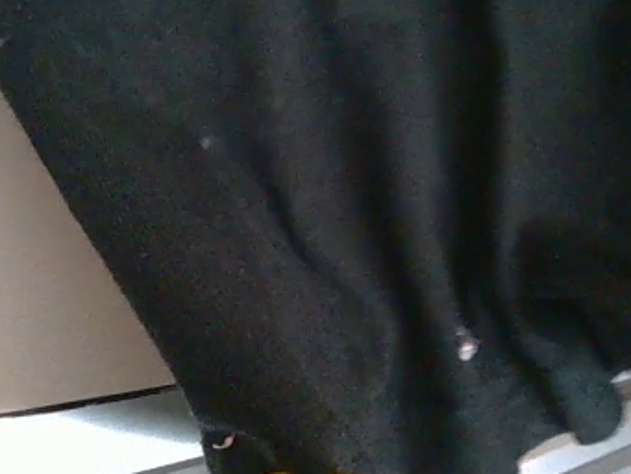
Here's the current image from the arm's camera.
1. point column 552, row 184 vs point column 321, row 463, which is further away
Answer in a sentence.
As for point column 552, row 184 and point column 321, row 463, the farther away is point column 552, row 184.
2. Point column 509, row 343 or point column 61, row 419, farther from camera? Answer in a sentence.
In terms of distance to the camera, between point column 509, row 343 and point column 61, row 419 the larger belongs to point column 509, row 343.
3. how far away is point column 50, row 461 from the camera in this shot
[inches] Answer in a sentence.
The distance between the lens and point column 50, row 461 is 4.8 inches.
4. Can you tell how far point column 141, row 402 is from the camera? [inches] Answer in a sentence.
The estimated depth of point column 141, row 402 from the camera is 5.2 inches.
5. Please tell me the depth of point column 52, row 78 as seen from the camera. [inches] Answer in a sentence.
From where the picture was taken, point column 52, row 78 is about 4.6 inches away.
